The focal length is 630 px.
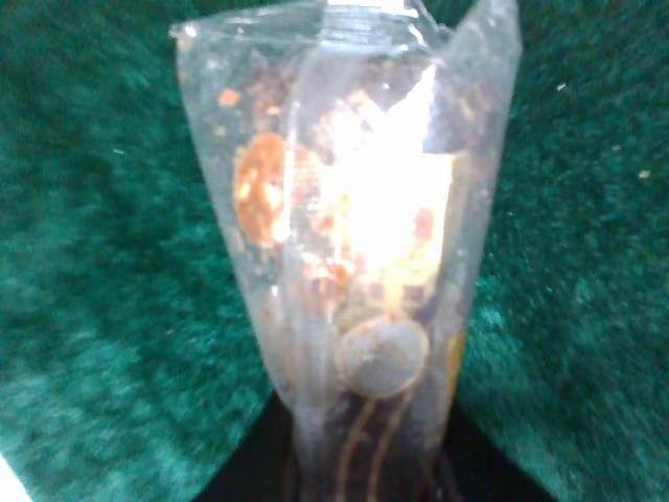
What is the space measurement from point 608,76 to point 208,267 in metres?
0.109

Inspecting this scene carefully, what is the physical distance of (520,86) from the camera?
6.00 inches

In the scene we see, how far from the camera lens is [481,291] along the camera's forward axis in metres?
0.170

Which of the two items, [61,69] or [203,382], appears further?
[203,382]

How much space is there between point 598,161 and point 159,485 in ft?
0.505

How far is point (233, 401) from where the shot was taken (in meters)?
0.183

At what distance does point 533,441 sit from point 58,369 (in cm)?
13.7

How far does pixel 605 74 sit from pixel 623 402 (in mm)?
91

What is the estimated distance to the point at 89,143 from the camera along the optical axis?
158mm

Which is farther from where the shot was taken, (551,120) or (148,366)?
(148,366)

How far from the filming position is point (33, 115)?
156mm

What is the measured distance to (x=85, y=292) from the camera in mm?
172

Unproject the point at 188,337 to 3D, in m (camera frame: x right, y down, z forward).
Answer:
(-0.041, 0.024, 0.176)

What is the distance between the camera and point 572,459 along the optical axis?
0.188 m

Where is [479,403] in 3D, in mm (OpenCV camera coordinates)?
(40, 43, 182)

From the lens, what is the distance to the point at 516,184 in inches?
6.31

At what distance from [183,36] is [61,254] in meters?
0.065

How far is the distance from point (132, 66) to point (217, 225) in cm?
4.3

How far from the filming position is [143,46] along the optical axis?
15.0 centimetres

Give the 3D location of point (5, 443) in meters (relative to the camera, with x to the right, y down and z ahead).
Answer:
(-0.097, 0.056, 0.188)
